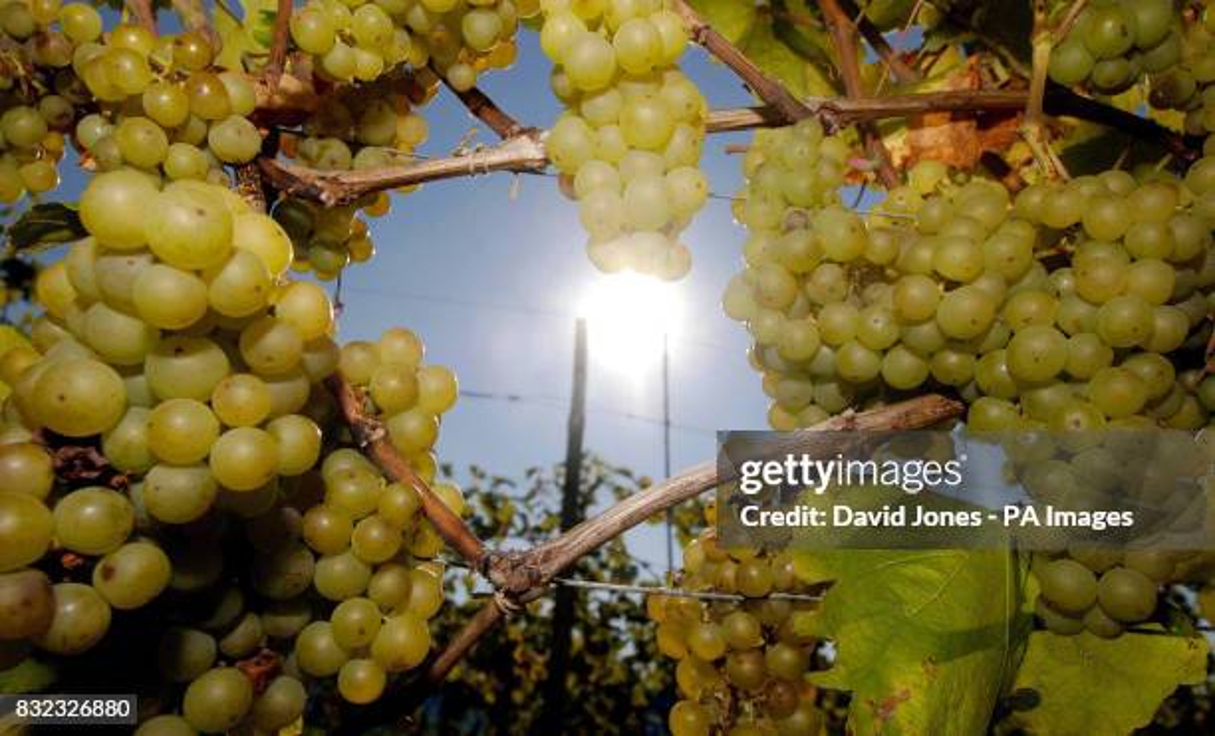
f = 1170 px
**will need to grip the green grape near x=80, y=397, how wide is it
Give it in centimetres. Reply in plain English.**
The green grape near x=80, y=397 is approximately 1.5 centimeters in width.

